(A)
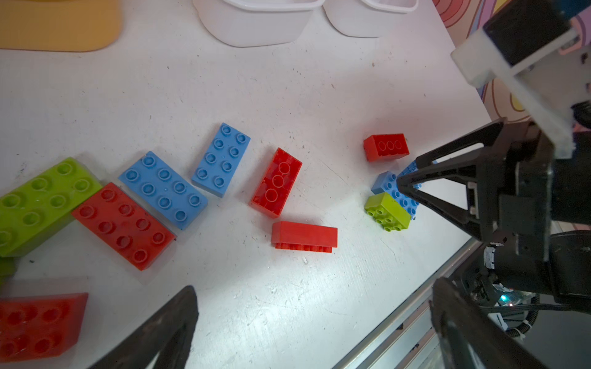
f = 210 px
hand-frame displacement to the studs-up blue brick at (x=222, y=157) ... Left 70 millimeters, up 16 millimeters, forward 130 millimeters.
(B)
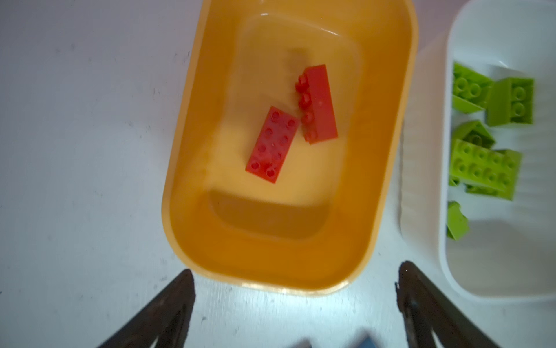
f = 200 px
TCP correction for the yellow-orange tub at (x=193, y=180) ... Left 74 millimeters, up 4 millimeters.
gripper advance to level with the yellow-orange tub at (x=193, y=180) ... 88 millimeters.
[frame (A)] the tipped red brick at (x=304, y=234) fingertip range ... 110 millimeters.
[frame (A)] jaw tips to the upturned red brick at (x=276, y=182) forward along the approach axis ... 134 millimeters.
